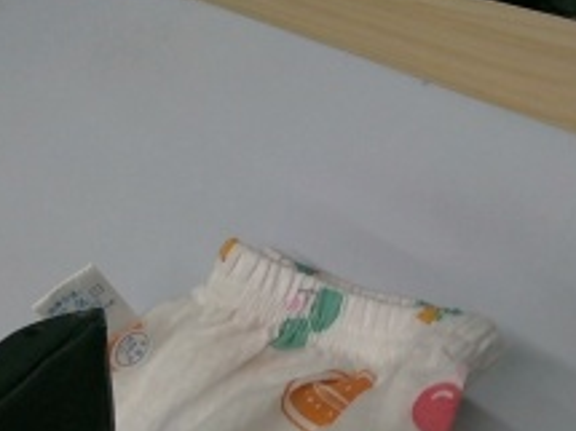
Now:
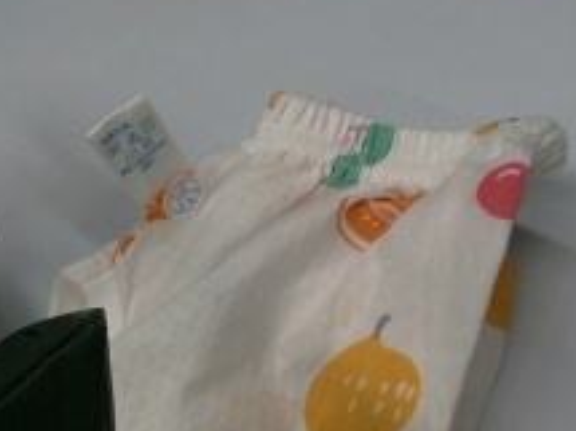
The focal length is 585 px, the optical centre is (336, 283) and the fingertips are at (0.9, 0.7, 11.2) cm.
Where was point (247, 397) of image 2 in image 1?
out of view
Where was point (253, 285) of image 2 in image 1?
out of view
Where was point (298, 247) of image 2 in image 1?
[243, 423]
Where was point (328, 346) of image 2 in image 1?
out of view
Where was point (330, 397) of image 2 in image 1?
out of view
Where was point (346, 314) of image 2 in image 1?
out of view
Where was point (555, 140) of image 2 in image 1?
[491, 344]
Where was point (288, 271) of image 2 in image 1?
out of view
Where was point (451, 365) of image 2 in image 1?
out of view
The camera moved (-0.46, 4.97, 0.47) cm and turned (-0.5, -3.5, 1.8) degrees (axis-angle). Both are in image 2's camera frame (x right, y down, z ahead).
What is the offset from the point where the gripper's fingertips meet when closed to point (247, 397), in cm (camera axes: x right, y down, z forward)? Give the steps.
Same point in image 1: out of view, so can't triangulate
Estimated depth ~ 15.2 cm
Right of the camera = (x - centre x) * depth / focal length = (247 - 336) * 15.2 / 585 = -2.3 cm
Down from the camera = (y - centre y) * depth / focal length = (397 - 283) * 15.2 / 585 = 3.0 cm
From the fingertips = (right, down, depth) - fingertips = (-2.3, 3.0, 15.2) - (0.9, 0.7, 11.2) = (-3.2, 2.3, 4.0) cm
Between the fingers? no
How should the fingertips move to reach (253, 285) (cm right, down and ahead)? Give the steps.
Same point in image 1: out of view, so can't triangulate
Estimated depth ~ 15.3 cm
Right of the camera = (x - centre x) * depth / focal length = (253 - 336) * 15.3 / 585 = -2.2 cm
Down from the camera = (y - centre y) * depth / focal length = (285 - 283) * 15.3 / 585 = 0.1 cm
From the fingertips = (right, down, depth) - fingertips = (-2.2, 0.1, 15.3) - (0.9, 0.7, 11.2) = (-3.1, -0.6, 4.1) cm
Between the fingers? no
